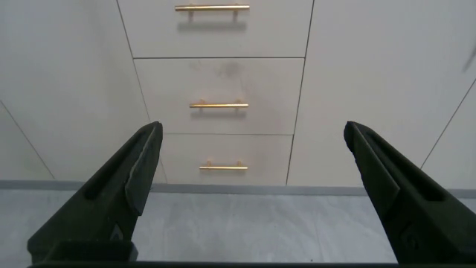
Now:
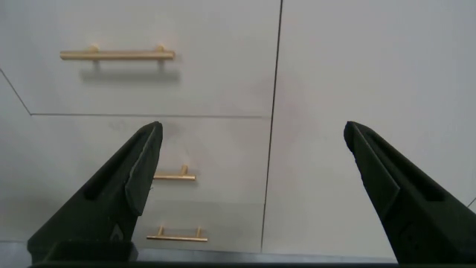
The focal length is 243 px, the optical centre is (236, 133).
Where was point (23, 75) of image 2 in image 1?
[139, 27]
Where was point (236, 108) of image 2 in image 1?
[279, 49]
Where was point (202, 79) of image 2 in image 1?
[259, 26]
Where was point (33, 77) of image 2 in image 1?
[146, 28]
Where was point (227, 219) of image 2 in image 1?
[263, 151]
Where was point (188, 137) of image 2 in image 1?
[243, 73]
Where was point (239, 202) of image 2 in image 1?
[274, 132]
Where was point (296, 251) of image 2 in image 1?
[313, 184]
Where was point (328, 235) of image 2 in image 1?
[339, 165]
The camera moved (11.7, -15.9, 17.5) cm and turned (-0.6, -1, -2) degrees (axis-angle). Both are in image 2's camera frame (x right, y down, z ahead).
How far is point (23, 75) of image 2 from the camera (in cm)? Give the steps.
Same point in image 1: (139, 27)
Lens distortion: small
Corrected for the turn = (139, 27) rotated by (0.6, 1, 2) degrees = (147, 21)
Shift in x = 147 − 23 = 124 px
Pixels from centre = 147 − 236 = -89 px
Depth = (focal length × move right − pixels from centre × move ahead) ÷ shift = (243 × 11.7 − (-89) × 17.5) ÷ 124 = (2843.1 − (-1557.5)) ÷ 124 = 4400.6 ÷ 124 = 35.5 cm
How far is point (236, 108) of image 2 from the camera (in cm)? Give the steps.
Same point in image 1: (279, 49)
Lens distortion: small
Corrected for the turn = (279, 49) rotated by (0.6, 1, 2) degrees = (287, 47)
Shift in y = 47 − 108 = -61 px
Pixels from centre = 47 − 133 = -86 px
Depth = (focal length × move down − pixels from centre × move ahead) ÷ shift = (243 × (-15.9) − (-86) × 17.5) ÷ (-61) = (-3863.7 − (-1505)) ÷ (-61) = -2358.7 ÷ (-61) = 38.7 cm
